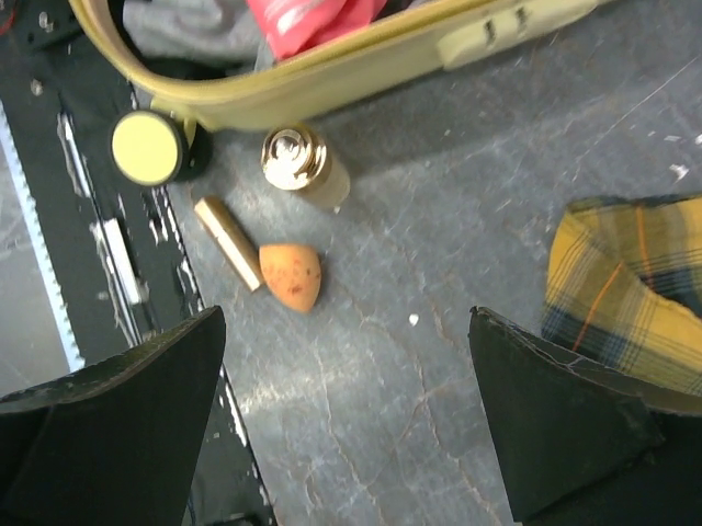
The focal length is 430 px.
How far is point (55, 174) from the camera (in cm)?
35.2
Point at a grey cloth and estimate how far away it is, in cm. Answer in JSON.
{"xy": [215, 33], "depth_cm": 24.3}
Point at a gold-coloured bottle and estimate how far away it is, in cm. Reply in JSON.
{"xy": [298, 163], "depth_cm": 22.4}
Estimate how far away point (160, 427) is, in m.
0.098
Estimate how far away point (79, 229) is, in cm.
34.8
